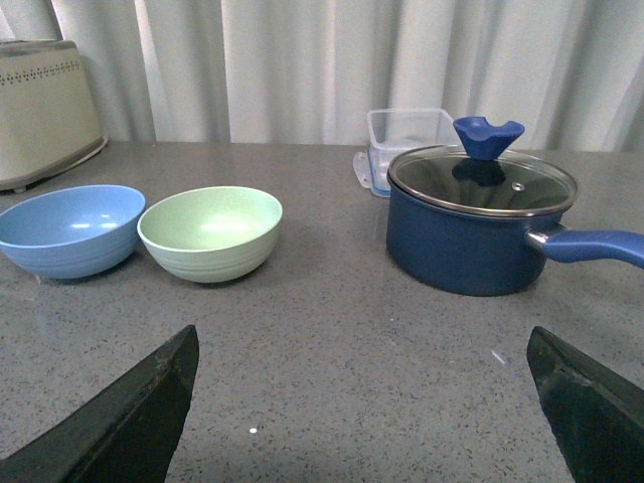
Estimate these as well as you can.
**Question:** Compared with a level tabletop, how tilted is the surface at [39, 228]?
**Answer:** 55°.

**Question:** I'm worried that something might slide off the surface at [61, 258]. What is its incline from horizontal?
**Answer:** 77°.

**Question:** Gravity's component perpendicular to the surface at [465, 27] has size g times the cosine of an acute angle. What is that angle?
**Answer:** 87°.

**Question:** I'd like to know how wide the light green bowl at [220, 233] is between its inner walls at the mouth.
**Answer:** 12.8 centimeters.

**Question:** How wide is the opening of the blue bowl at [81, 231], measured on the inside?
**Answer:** 13.2 centimeters.

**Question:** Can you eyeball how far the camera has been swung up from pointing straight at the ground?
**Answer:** 60°.

